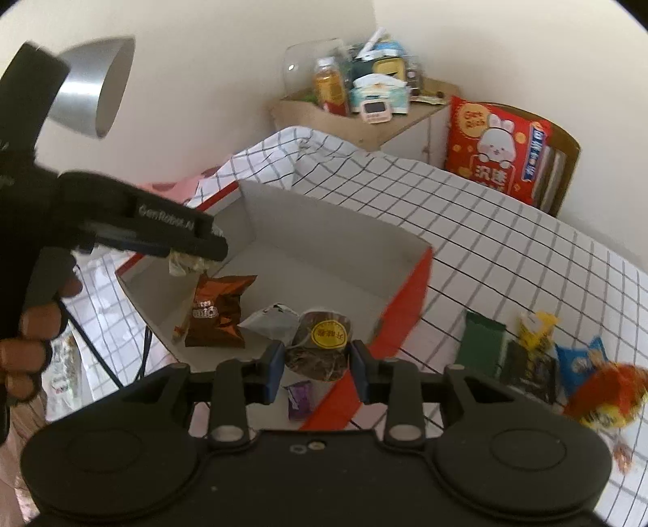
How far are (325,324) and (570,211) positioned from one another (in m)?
1.147

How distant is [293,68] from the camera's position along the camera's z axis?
24.39 inches

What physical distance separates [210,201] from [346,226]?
179 millimetres

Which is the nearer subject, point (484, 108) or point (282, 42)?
point (282, 42)

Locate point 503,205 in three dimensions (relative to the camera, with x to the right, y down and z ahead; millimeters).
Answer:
(319, -123, 441)

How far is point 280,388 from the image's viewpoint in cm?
29.1

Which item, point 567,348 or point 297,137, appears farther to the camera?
point 297,137

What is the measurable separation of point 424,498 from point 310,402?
0.817 ft

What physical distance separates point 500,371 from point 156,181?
73.7 centimetres

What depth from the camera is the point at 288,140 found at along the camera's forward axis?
605mm

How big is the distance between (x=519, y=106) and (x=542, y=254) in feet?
2.450

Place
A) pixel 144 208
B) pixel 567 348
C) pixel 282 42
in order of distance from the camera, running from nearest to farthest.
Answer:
pixel 144 208, pixel 567 348, pixel 282 42

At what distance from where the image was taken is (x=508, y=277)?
343 mm

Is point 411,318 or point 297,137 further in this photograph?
point 297,137

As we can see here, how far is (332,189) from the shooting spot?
532mm

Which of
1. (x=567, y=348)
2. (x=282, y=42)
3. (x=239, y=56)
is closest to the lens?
(x=567, y=348)

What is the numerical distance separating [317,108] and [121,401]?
717 mm

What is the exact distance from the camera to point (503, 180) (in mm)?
808

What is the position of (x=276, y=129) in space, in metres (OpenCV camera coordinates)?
(-0.118, -0.415, 0.771)

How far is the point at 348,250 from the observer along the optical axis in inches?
13.29

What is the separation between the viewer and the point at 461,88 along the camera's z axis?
842 mm

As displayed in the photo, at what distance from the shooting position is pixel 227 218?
0.393 metres

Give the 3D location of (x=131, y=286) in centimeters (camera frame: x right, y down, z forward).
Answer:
(-22.1, 1.2, 30.7)
